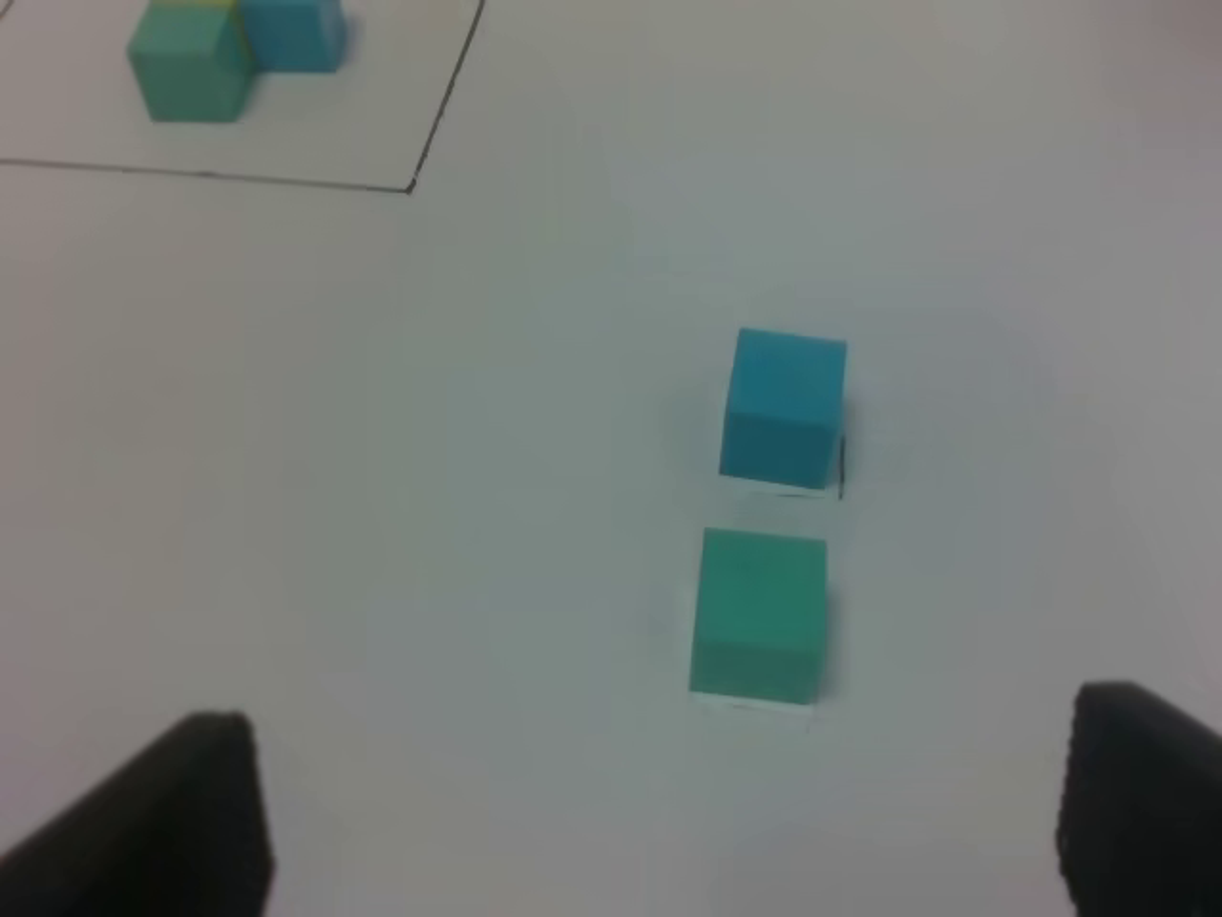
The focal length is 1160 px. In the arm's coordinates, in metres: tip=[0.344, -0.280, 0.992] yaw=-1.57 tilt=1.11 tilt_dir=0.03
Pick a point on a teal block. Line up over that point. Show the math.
Teal block: pixel (762, 612)
Spot straight below the gripper: below the picture
Error right in the picture ≈ 0.043 m
Error up in the picture ≈ 0.144 m
Picture right, in the arm's axes = (cos(yaw), sin(yaw)) = (cos(-1.57), sin(-1.57)) = (0.001, -1.000)
Picture up, in the arm's axes = (-sin(yaw), cos(yaw)) = (1.000, 0.001)
Move = error right × picture right + error up × picture up = 0.043 × (0.001, -1.000) + 0.144 × (1.000, 0.001) = (0.144, -0.043) m
Goal = tip + move = (0.344, -0.280) + (0.144, -0.043) = (0.488, -0.323) m
Distance to move = √(0.144² + (-0.043)²) = 0.150 m
Lined up before moving (within 0.02 m)? 0.150 ≥ 0.02, so no
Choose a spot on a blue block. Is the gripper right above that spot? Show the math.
Blue block: pixel (785, 405)
Spot straight below the gripper: below the picture
Error right in the picture ≈ 0.059 m
Error up in the picture ≈ 0.227 m
Picture right, in the arm's axes = (cos(yaw), sin(yaw)) = (cos(-1.57), sin(-1.57)) = (0.001, -1.000)
Picture up, in the arm's axes = (-sin(yaw), cos(yaw)) = (1.000, 0.001)
Move = error right × picture right + error up × picture up = 0.059 × (0.001, -1.000) + 0.227 × (1.000, 0.001) = (0.227, -0.059) m
Goal = tip + move = (0.344, -0.280) + (0.227, -0.059) = (0.571, -0.339) m
Distance to move = √(0.227² + (-0.059)²) = 0.235 m
Lined up (within 0.02 m)? 0.235 ≥ 0.02, so no
